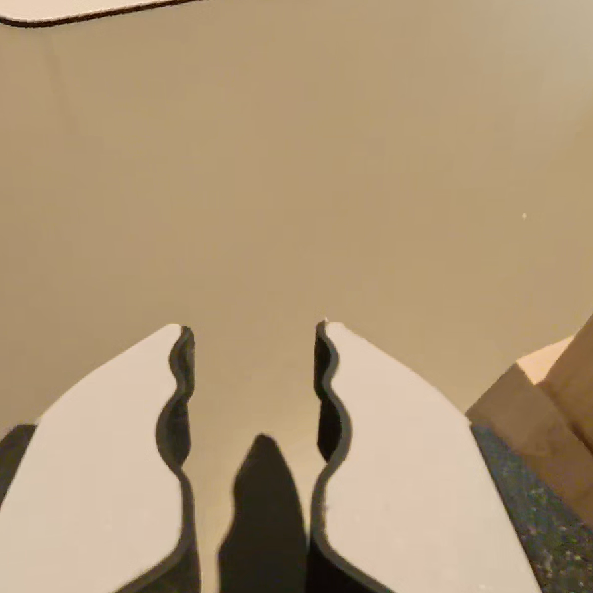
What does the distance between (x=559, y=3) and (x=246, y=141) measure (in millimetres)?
258

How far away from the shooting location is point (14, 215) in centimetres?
21.9

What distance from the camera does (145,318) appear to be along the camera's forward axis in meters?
0.197

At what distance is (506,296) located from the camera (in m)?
0.231

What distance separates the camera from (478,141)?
293mm

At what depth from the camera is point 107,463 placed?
0.081m

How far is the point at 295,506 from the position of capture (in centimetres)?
16.2

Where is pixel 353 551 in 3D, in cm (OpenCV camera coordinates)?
(0.8, 3.5, 6.8)

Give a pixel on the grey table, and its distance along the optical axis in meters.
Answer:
(102,188), 0.235 meters

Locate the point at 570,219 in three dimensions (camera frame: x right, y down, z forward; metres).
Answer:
(0.125, -0.031, 0.266)

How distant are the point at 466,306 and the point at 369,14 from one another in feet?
0.710

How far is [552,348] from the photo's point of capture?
0.494 ft

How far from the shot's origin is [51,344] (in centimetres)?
18.4
